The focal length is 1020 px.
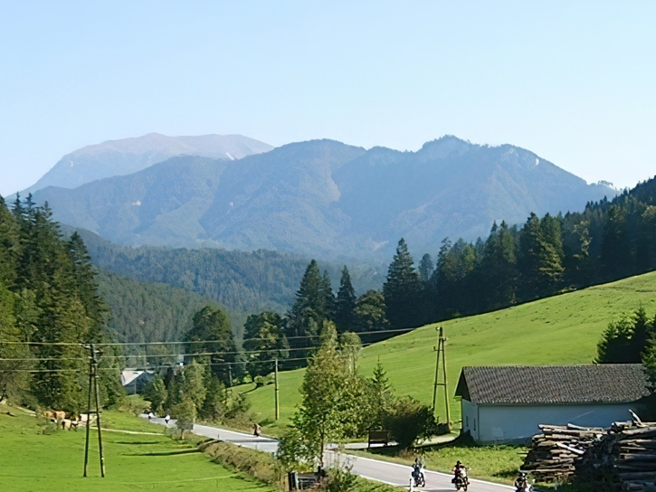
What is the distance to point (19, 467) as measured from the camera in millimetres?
74941

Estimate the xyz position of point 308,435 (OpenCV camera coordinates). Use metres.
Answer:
(-1.12, 11.72, 62.18)

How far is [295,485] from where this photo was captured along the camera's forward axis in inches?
2359

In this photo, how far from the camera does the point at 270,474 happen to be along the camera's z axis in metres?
67.7

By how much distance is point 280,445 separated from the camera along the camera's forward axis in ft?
214

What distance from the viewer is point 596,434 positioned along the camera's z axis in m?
55.9

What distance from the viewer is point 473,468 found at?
65224 millimetres

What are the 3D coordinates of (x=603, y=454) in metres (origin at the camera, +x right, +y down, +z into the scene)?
(14.15, 10.68, 50.58)

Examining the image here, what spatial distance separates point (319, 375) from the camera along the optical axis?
217ft

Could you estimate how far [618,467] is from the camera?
47167 millimetres

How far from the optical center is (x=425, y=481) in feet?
186
